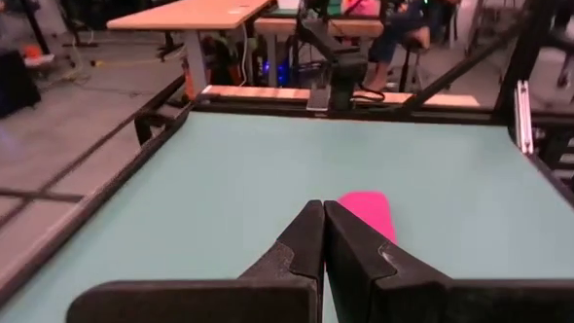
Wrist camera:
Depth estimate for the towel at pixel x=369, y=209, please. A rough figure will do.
18 in
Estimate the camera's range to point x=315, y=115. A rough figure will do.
31 in
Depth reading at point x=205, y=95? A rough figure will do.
35 in
